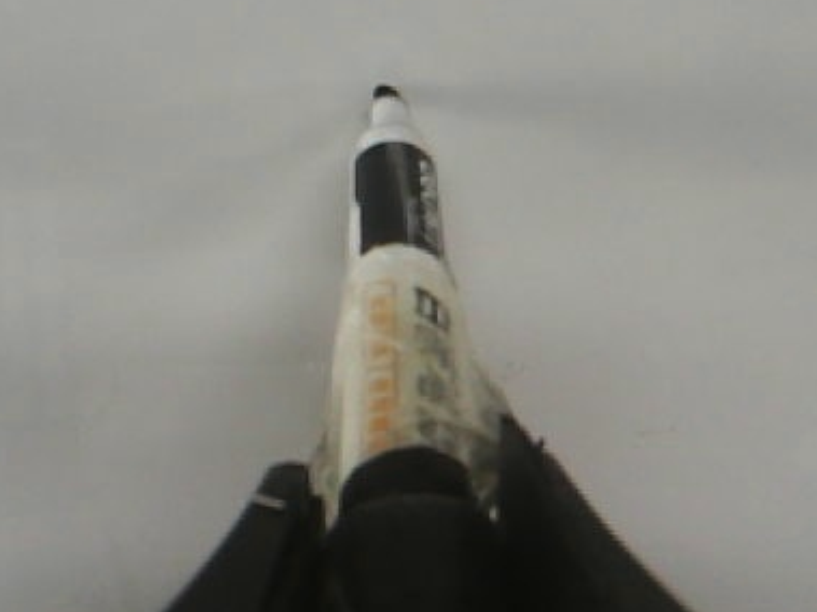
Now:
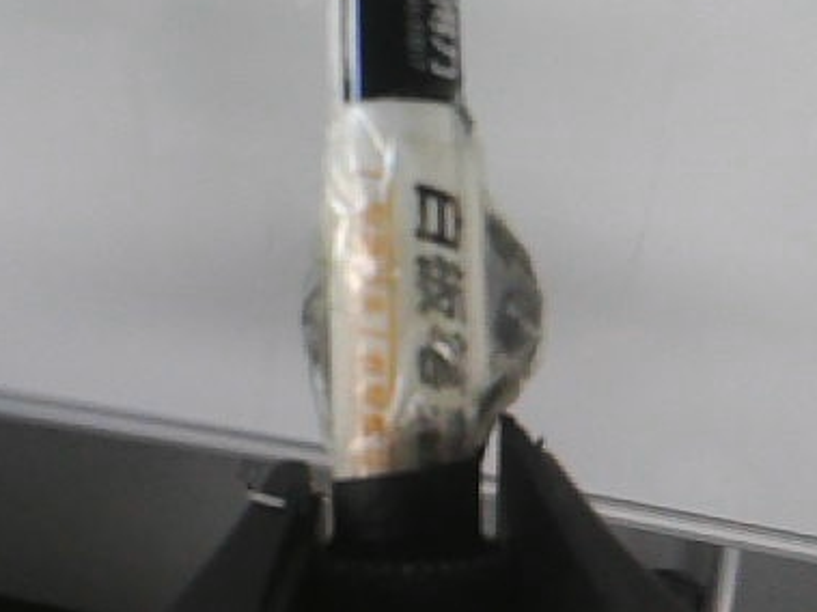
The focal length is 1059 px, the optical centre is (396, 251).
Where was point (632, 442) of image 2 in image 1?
out of view
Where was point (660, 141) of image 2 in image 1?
hidden
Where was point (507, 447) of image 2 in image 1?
on the gripper
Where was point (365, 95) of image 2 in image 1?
moved
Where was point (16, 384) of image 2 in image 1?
out of view
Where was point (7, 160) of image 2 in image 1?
out of view
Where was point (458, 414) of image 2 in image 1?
moved
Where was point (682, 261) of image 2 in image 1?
out of view
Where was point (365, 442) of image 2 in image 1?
moved
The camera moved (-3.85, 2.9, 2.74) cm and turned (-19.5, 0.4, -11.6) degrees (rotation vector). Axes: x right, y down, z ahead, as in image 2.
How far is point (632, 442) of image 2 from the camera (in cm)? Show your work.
Same point in image 1: out of view, so can't triangulate
Depth ~ 37.3 cm
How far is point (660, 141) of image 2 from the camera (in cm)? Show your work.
Same point in image 1: hidden, so can't triangulate
Depth ~ 26.0 cm
